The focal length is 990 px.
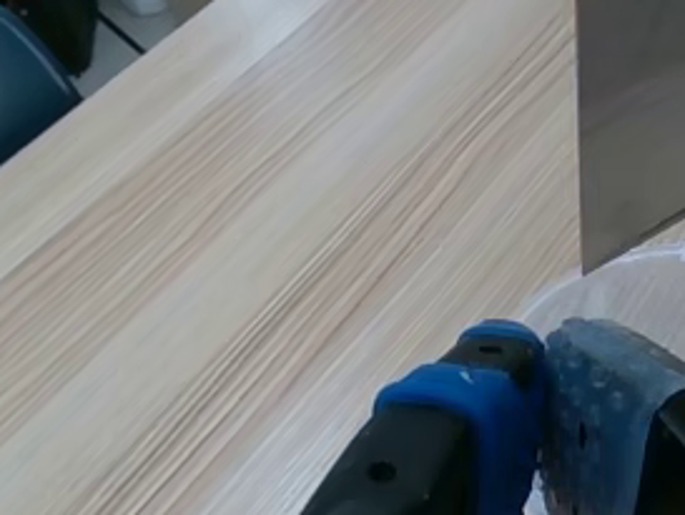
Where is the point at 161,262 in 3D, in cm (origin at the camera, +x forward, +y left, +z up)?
(44.7, 7.8, -0.3)

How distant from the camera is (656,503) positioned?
0.101 metres

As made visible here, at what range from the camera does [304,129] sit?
501 mm

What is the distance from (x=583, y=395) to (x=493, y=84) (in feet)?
1.288

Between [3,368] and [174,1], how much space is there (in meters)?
2.087

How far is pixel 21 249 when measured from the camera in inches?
18.89

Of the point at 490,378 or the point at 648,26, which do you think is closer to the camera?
the point at 490,378

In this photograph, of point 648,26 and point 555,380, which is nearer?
point 555,380

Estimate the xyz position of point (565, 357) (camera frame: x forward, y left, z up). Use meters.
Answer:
(0.122, -0.028, -0.013)

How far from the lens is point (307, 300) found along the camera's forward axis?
40.5cm

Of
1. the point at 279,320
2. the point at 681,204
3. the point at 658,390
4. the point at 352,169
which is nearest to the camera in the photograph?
the point at 658,390

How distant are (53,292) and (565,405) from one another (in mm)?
362

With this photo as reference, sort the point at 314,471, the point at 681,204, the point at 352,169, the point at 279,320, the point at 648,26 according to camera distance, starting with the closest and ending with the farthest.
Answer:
the point at 648,26 < the point at 681,204 < the point at 314,471 < the point at 279,320 < the point at 352,169

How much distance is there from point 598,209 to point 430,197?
27.1cm

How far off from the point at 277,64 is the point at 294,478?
28.4cm

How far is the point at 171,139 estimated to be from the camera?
0.523 metres

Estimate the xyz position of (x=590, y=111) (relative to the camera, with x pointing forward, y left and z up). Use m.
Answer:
(0.154, -0.039, 0.022)

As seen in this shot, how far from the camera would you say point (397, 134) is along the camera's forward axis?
0.479m

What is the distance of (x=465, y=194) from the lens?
0.433 metres

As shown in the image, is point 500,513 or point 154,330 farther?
point 154,330

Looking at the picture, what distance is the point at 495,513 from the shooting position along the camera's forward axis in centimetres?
11.5

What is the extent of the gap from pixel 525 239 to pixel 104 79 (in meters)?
2.066

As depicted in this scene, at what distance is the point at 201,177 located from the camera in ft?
1.610
